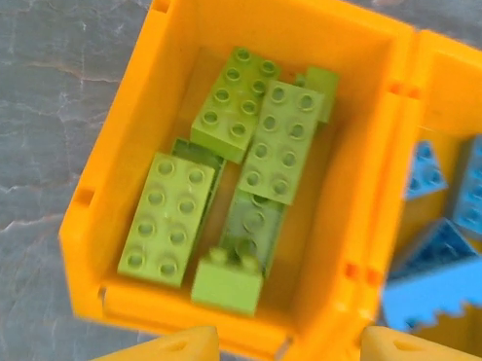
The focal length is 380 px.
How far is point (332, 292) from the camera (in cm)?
16.3
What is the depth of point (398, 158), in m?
0.173
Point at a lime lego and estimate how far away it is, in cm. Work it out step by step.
Pixel: (280, 143)
Edge pixels: (262, 197), (299, 86)
Span in the image = sqrt((299 - 262)^2 + (197 - 86)^2) = 117 px
Real span: about 6.5 cm
Distance from the camera = focal length * real span / span in the image = 380 * 6.5 / 117 = 21.1 cm
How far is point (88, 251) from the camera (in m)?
0.157
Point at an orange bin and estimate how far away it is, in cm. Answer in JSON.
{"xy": [99, 183], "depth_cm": 15.1}
